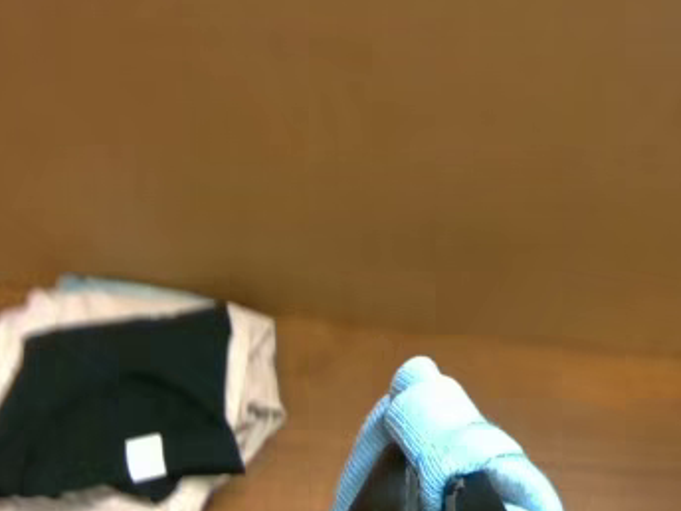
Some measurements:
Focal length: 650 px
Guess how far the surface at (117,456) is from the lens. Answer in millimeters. 551
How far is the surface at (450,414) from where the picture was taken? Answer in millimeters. 90
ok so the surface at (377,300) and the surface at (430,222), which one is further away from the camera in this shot surface at (377,300)
